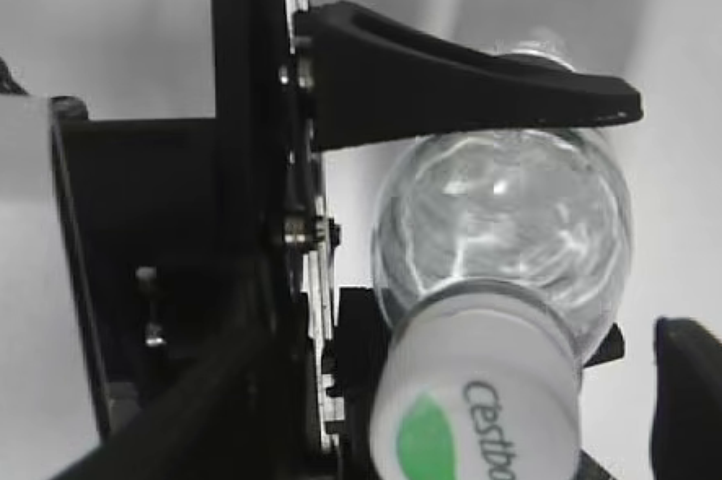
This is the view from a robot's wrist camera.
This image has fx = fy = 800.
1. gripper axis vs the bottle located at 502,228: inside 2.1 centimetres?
Yep
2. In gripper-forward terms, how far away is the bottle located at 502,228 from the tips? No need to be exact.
About 4 centimetres along the axis.
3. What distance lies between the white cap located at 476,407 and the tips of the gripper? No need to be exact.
1 centimetre, roughly.
